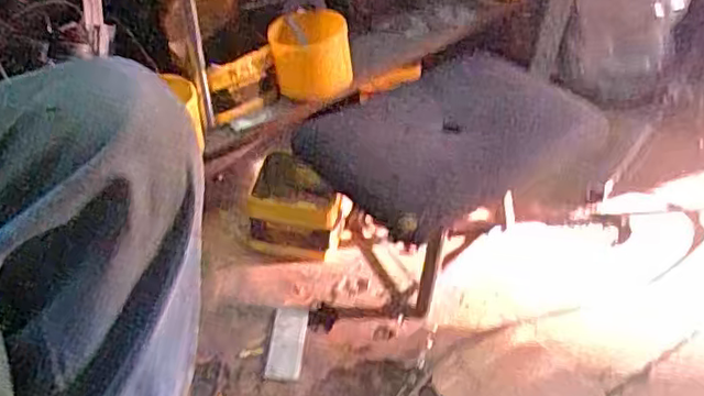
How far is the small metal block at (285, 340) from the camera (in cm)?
81.3
